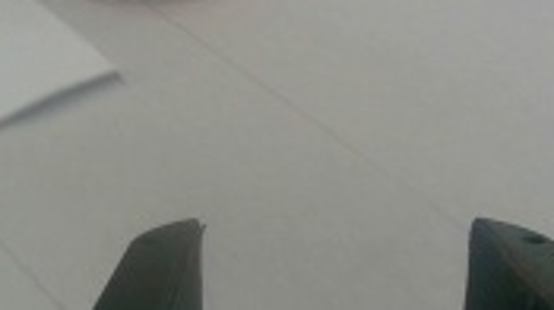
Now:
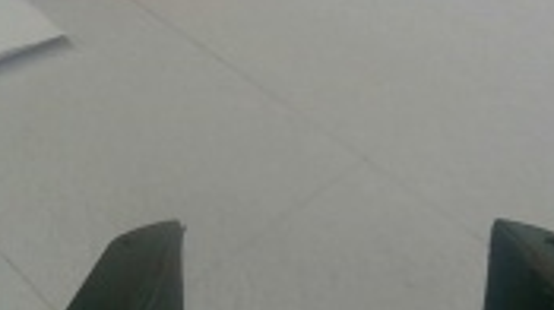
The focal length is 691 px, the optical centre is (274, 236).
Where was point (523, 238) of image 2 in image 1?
on the gripper
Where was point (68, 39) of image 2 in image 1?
[119, 74]
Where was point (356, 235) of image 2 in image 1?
[429, 292]
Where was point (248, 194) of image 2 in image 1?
[316, 247]
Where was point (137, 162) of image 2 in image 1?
[201, 212]
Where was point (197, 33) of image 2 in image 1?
[251, 65]
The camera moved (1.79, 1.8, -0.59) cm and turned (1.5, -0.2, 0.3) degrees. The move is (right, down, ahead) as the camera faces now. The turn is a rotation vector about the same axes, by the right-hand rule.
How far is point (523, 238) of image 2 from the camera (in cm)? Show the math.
In image 1: it moves with the camera, so can't triangulate
Estimated depth ≈ 9.1 cm
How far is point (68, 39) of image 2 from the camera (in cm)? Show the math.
In image 1: (119, 74)
Lens distortion: small
Corrected for the turn = (119, 74) rotated by (-1.5, 0.2, -0.3) degrees = (122, 94)
Disparity in y = 94 − 39 = 55 px
Pixels from centre = 94 − 236 = -142 px
Depth = (focal length × move down − pixels from centre × move ahead) ÷ disparity = (691 × 1.8 − (-142) × (-0.59)) ÷ 55 = (1243.8 − 83.78) ÷ 55 = 1160.02 ÷ 55 = 21.1 cm
